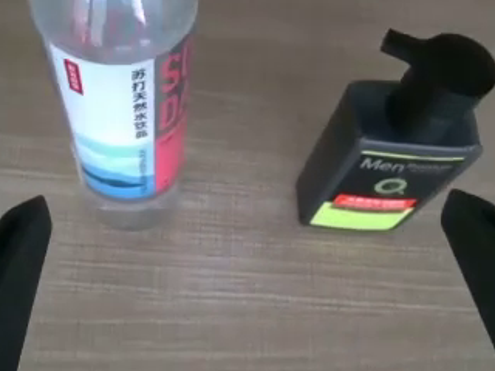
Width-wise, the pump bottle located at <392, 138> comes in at 6.9 cm.
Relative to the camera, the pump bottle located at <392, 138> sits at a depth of 22.7 cm.
